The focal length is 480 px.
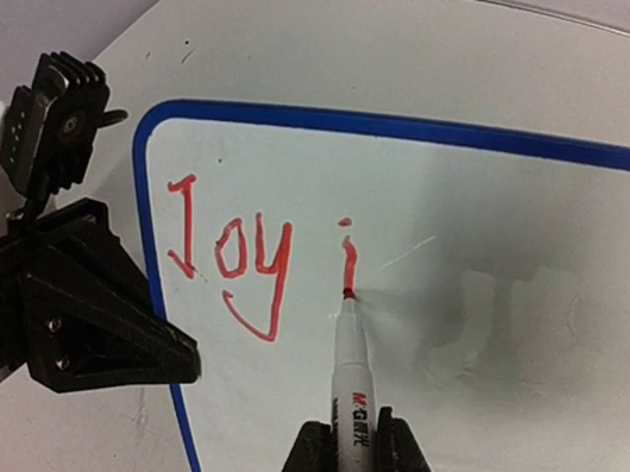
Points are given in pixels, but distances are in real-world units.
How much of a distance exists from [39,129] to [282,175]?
91 millimetres

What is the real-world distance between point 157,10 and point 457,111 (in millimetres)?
460

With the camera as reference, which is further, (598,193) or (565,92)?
(565,92)

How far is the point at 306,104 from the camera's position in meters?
0.431

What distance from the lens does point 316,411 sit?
0.173 metres

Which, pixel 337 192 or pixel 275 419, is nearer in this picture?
pixel 337 192

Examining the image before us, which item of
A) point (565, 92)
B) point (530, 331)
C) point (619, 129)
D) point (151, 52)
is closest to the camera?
point (530, 331)

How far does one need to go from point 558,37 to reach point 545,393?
1.375ft

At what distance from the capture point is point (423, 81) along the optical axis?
1.368ft

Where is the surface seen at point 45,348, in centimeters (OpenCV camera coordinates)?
(-11.2, 4.8, 17.7)

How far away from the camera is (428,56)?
0.436m

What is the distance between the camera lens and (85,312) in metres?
0.169

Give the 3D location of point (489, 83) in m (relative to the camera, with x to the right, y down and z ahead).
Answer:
(0.158, -0.138, 0.401)

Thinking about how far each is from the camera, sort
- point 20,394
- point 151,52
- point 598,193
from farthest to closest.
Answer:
1. point 151,52
2. point 20,394
3. point 598,193

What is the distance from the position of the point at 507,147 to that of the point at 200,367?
0.138 metres

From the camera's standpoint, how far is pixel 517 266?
0.121 metres

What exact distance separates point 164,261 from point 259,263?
0.039 m

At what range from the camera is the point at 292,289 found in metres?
0.150

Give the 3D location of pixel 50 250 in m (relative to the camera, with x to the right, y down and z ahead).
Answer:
(-0.107, 0.007, 0.177)

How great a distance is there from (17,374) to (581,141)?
40.5cm

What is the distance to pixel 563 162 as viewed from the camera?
104 mm

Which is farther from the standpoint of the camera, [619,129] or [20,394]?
[619,129]

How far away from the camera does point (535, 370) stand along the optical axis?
0.434 feet
